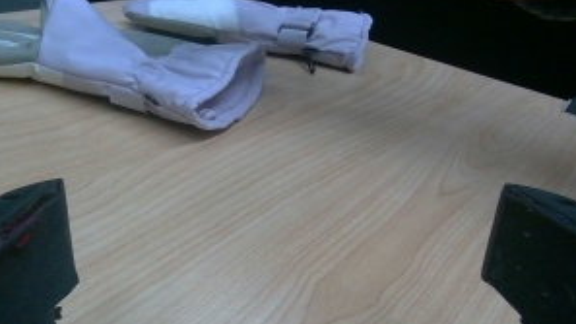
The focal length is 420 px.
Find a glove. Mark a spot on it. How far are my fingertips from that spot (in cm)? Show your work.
Where the fingertips would meet: pixel (274, 210), depth: about 11.4 cm
Glove: pixel (319, 33), depth: about 39.1 cm
Forward = object depth - fingertip depth = 39.1 - 11.4 = 27.7 cm
Right of the fingertips: about 6.5 cm
Down from the fingertips: about -14.6 cm
Total distance = sqrt(forward^2 + right^2 + down^2) = sqrt(27.7^2 + 6.5^2 + (-14.6)^2) = 32.0 cm
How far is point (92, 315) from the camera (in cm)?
15.2
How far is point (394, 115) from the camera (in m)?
0.320
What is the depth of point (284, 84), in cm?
35.3
